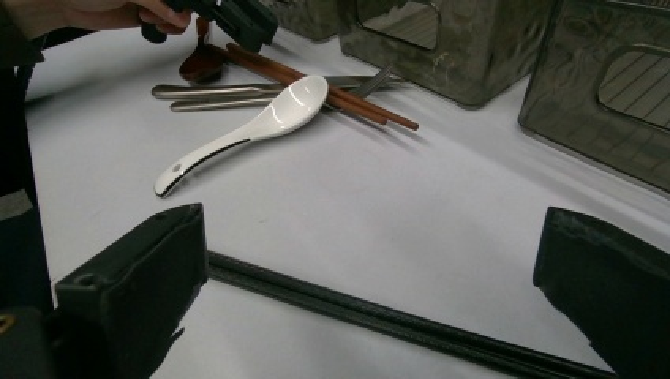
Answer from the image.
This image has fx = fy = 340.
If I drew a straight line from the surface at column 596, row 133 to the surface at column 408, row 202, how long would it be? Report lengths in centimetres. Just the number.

10.1

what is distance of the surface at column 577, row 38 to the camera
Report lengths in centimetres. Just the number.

15.9

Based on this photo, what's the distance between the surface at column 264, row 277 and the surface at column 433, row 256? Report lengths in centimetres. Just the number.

8.1

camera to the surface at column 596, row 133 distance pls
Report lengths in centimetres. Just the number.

17.3

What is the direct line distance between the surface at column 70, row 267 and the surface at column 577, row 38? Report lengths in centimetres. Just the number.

28.7

